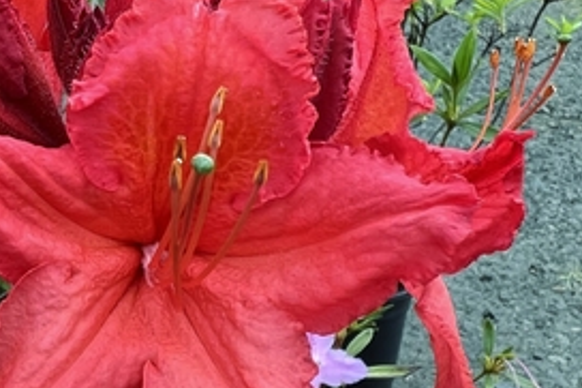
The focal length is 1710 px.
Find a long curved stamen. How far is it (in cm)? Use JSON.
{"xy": [197, 204], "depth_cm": 24.8}
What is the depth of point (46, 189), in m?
0.24
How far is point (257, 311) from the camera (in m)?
0.25
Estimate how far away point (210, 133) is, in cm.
24.4
